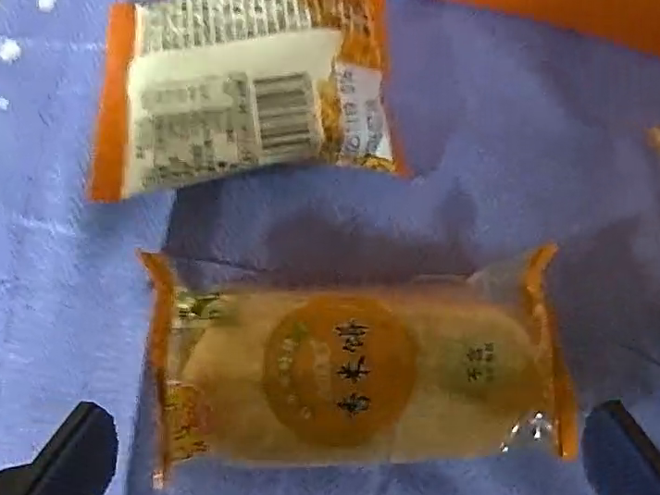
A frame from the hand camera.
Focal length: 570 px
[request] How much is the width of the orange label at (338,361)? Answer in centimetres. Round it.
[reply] roughly 3 cm
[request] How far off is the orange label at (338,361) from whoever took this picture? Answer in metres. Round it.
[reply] Estimated at 0.12 m.
